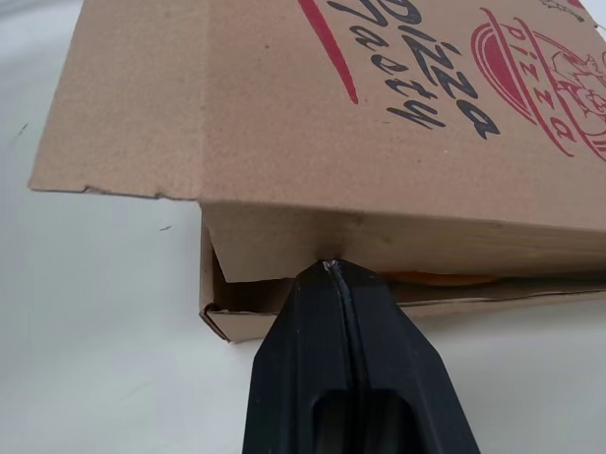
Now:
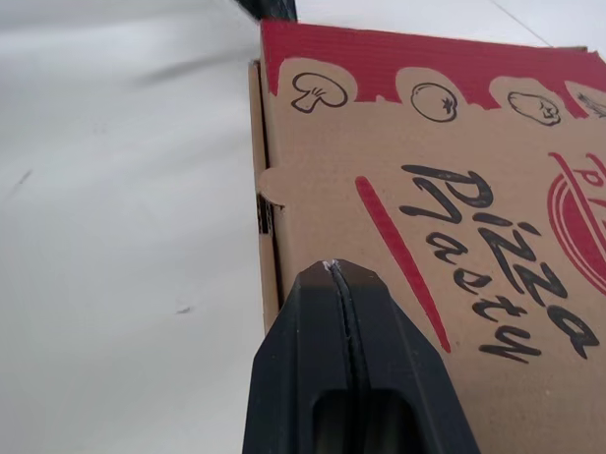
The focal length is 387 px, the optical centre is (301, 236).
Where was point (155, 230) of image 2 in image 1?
hidden
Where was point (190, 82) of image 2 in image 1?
hidden
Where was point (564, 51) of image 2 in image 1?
out of view
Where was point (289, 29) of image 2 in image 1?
out of view
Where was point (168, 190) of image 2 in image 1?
hidden
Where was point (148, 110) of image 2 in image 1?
hidden
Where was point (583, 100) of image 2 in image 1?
out of view
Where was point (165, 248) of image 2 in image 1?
hidden
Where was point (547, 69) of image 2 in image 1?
out of view
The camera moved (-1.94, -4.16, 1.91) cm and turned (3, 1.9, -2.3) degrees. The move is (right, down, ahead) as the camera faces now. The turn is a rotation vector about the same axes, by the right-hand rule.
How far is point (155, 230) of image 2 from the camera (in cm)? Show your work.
Same point in image 1: hidden, so can't triangulate
Depth by eye ≈ 18.6 cm
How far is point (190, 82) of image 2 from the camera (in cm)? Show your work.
Same point in image 1: hidden, so can't triangulate
Depth by eye ≈ 24.3 cm
